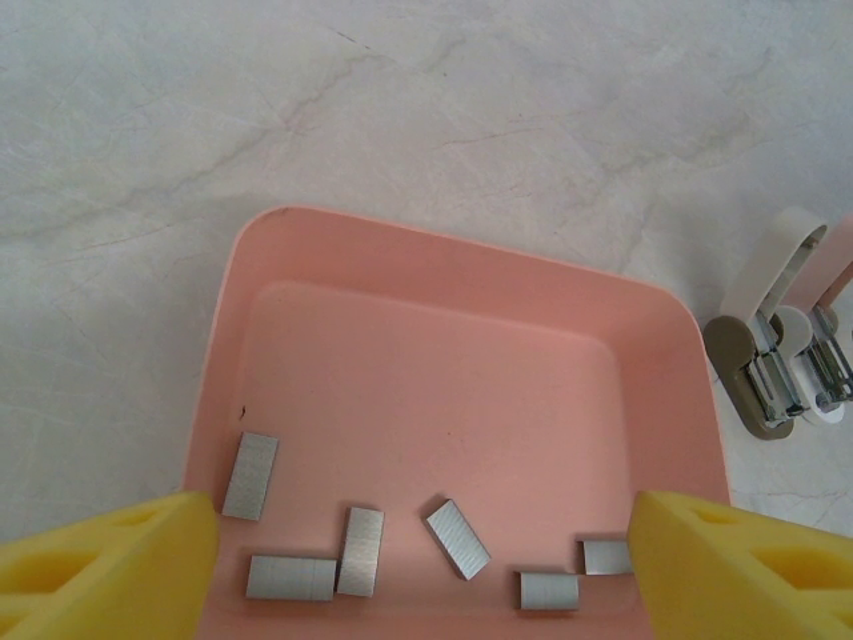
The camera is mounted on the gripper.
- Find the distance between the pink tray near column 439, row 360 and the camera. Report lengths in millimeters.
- 213 millimeters
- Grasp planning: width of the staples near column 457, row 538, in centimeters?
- 1.3 centimeters
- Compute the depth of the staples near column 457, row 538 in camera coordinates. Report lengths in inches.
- 7.3 inches
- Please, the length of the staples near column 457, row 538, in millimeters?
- 26 millimeters
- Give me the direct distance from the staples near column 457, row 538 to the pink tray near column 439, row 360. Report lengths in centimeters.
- 6.7 centimeters
